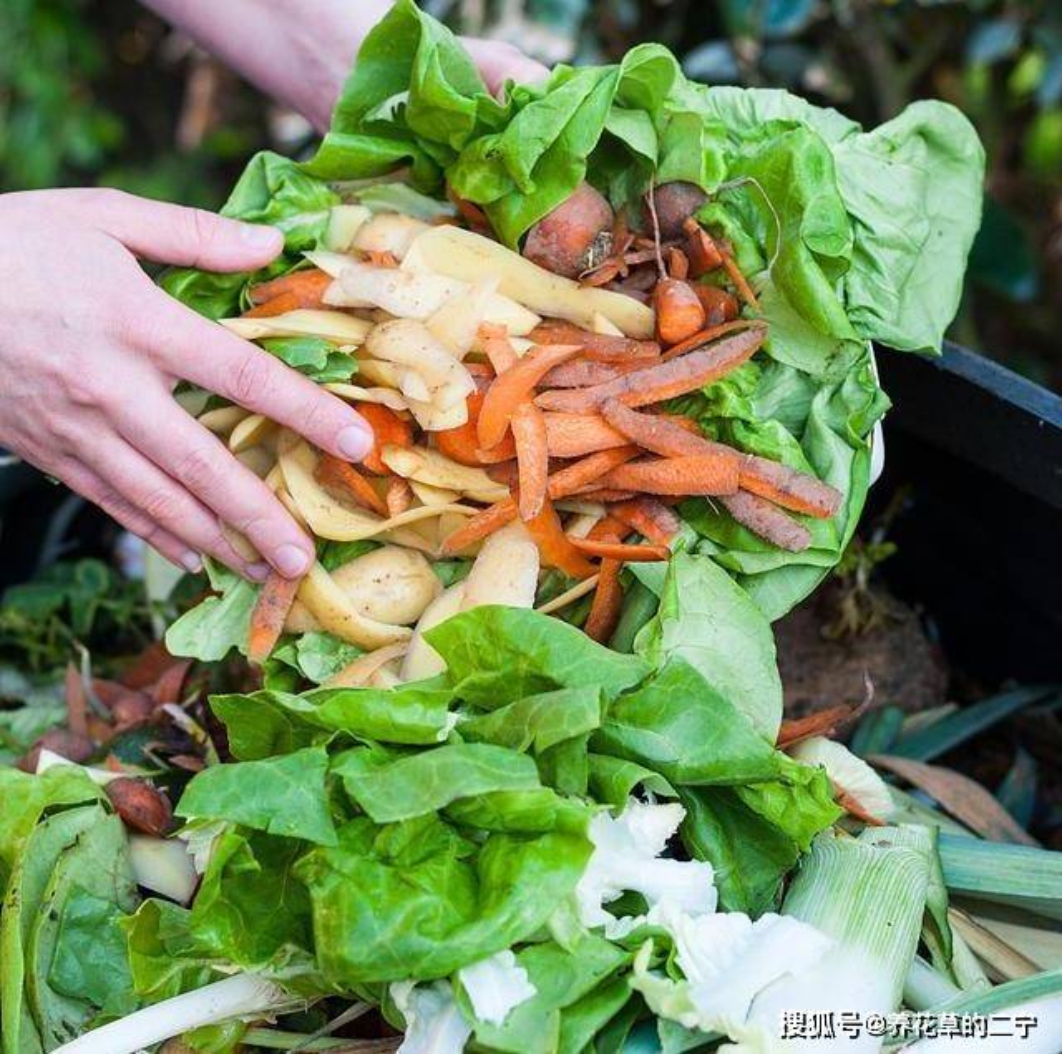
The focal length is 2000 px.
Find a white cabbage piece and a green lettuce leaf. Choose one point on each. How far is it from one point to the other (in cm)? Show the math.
White cabbage piece: at (724, 966), depth: about 65.2 cm
Green lettuce leaf: at (432, 895), depth: about 62.9 cm
Difference in the image plane: about 9.8 cm
Depth difference = 65.2 - 62.9 = 2.3 cm
Total distance = sqrt(difference in the image plane^2 + depth difference^2) = sqrt(9.8^2 + 2.3^2) = 10.1 cm
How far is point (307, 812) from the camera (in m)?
0.639
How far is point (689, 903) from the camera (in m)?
0.666
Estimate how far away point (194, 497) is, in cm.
74.2
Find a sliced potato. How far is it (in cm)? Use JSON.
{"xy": [525, 279], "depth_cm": 74.2}
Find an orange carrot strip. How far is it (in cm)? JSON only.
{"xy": [661, 377], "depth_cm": 72.0}
